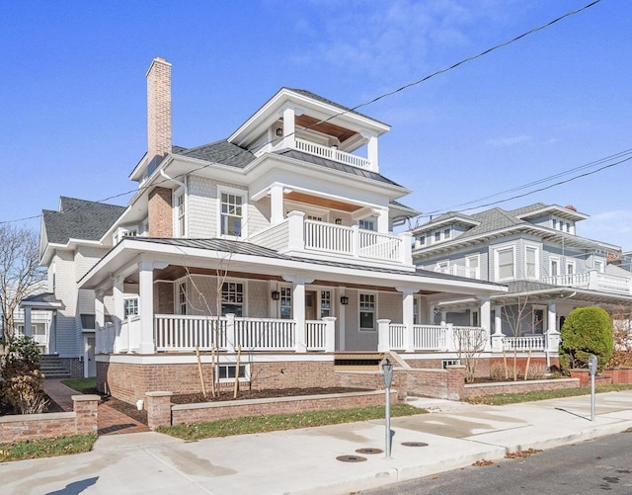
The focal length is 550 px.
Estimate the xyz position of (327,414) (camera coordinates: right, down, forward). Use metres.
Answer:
(0.25, 3.70, 12.20)

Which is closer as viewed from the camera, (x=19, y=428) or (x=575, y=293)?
(x=19, y=428)

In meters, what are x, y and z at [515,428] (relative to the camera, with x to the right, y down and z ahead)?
(4.08, 3.68, 11.21)

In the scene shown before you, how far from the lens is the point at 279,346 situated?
15.8m

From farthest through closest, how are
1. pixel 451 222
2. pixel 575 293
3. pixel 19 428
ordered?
pixel 451 222 → pixel 575 293 → pixel 19 428

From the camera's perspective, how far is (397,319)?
896 inches

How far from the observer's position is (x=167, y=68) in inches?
776

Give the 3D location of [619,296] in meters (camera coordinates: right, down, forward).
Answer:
(16.98, 2.76, 30.75)

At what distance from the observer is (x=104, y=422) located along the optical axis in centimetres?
1148

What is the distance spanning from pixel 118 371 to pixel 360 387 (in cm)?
688

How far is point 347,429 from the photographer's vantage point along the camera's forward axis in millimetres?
11062

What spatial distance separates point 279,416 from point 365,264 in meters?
8.07

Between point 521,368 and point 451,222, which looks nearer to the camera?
point 521,368

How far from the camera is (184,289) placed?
57.5 ft

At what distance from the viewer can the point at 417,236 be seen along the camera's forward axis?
38125mm

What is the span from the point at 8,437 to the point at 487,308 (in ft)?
58.0

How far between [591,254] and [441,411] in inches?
1031

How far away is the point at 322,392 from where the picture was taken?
46.7 feet

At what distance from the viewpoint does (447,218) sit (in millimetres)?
34750

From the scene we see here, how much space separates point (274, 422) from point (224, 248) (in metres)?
5.62

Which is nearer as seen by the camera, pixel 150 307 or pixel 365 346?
pixel 150 307

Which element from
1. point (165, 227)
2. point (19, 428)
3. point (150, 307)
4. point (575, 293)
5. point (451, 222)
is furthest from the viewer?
point (451, 222)

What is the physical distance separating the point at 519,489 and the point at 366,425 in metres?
4.79
